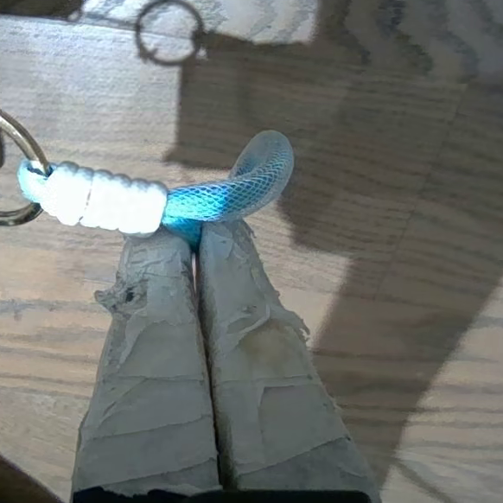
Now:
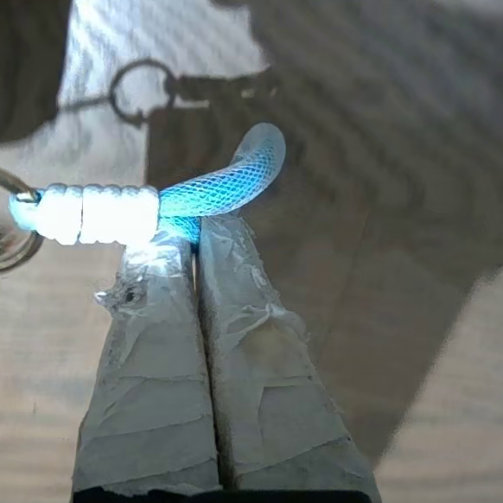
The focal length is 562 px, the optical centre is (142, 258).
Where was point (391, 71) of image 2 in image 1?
out of view
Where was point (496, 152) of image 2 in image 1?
out of view
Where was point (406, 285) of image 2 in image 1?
[497, 171]
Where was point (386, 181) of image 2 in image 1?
[490, 48]
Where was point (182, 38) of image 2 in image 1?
out of view
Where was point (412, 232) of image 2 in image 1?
out of view
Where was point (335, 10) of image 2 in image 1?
out of view
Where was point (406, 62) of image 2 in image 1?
out of view
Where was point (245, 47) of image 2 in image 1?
out of view
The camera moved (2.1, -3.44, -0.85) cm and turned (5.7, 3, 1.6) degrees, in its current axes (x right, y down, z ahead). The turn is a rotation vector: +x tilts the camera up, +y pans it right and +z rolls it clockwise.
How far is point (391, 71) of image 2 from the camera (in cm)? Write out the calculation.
Same point in image 1: out of view, so can't triangulate
Depth by eye: about 24.7 cm
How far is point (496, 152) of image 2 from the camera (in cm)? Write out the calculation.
Same point in image 1: out of view, so can't triangulate
Depth by eye: about 26.3 cm
